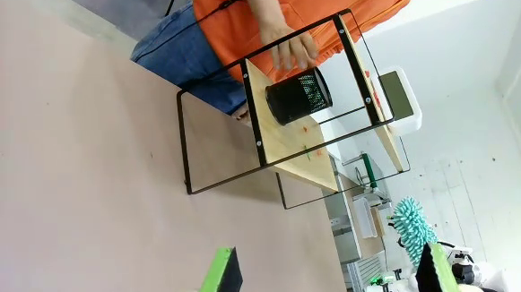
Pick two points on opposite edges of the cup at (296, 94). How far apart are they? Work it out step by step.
Real size ≈ 7.8 cm
Endpoints: (290, 78), (305, 115)
Apparent size = √((305 − 290)² + (115 − 78)²) = 40 px
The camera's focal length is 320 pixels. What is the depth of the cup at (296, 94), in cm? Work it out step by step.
Depth = focal length × real size / apparent size = 320 × 7.8 / 40 = 62.4 cm
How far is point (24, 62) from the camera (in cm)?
31.0
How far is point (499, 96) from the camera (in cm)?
374.2
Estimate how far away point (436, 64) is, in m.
3.394
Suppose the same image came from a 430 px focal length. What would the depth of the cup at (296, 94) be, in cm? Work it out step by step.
Depth = focal length × real size / apparent size = 430 × 7.8 / 40 = 83.8 cm
